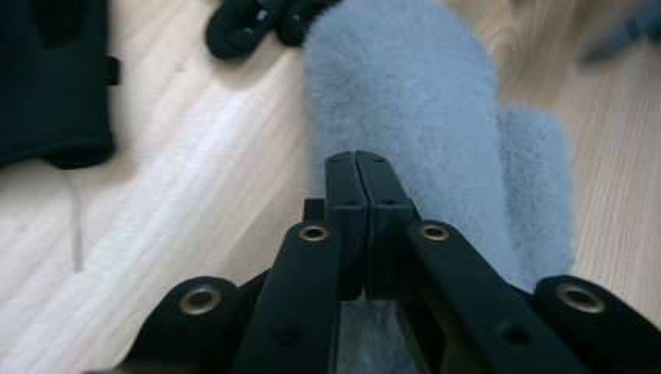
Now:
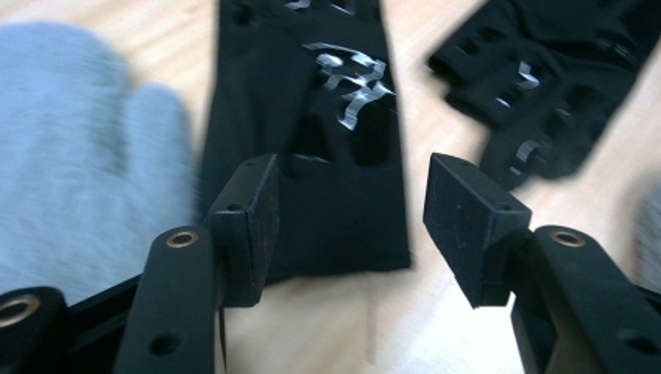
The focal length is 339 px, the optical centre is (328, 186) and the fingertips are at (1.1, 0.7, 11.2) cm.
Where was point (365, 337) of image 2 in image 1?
[71, 243]
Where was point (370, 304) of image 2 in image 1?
[75, 205]
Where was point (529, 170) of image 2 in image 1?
[264, 30]
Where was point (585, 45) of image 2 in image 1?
out of view
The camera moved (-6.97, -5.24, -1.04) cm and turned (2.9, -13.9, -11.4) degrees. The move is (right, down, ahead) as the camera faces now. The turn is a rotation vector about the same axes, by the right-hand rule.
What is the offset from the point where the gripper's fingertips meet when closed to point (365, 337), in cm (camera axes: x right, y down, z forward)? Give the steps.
Same point in image 1: (71, 243)
Lens distortion: small
Corrected for the turn = (71, 243) rotated by (-2.9, 13.9, 11.4) degrees = (174, 214)
Parallax in x = 174 − 365 = -191 px
Pixels from centre = 174 − 328 = -154 px
Depth = (focal length × move right − pixels from centre × move ahead) ÷ parallax = (339 × (-6.97) − (-154) × (-1.04)) ÷ (-191) = (-2362.83 − 160.16) ÷ (-191) = -2522.99 ÷ (-191) = 13.2 cm
Right of the camera = (x − centre x) × depth ÷ focal length = (365 − 328) × 13.2 ÷ 339 = 1.4 cm
Down from the camera = (y − centre y) × depth ÷ focal length = (337 − 186) × 13.2 ÷ 339 = 5.9 cm
Offset = (right, down, depth) − fingertips = (1.4, 5.9, 13.2) − (1.1, 0.7, 11.2) = (0.3, 5.2, 2.0) cm
Between the fingers? no
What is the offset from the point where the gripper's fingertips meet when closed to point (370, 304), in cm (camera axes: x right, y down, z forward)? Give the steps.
Same point in image 1: (75, 205)
Lens distortion: small
Corrected for the turn = (75, 205) rotated by (-2.9, 13.9, 11.4) degrees = (184, 182)
Parallax in x = 184 − 370 = -186 px
Pixels from centre = 184 − 328 = -144 px
Depth = (focal length × move right − pixels from centre × move ahead) ÷ parallax = (339 × (-6.97) − (-144) × (-1.04)) ÷ (-186) = (-2362.83 − 149.76) ÷ (-186) = -2512.59 ÷ (-186) = 13.5 cm
Right of the camera = (x − centre x) × depth ÷ focal length = (370 − 328) × 13.5 ÷ 339 = 1.7 cm
Down from the camera = (y − centre y) × depth ÷ focal length = (304 − 186) × 13.5 ÷ 339 = 4.7 cm
Offset = (right, down, depth) − fingertips = (1.7, 4.7, 13.5) − (1.1, 0.7, 11.2) = (0.6, 4.0, 2.3) cm
Between the fingers? no
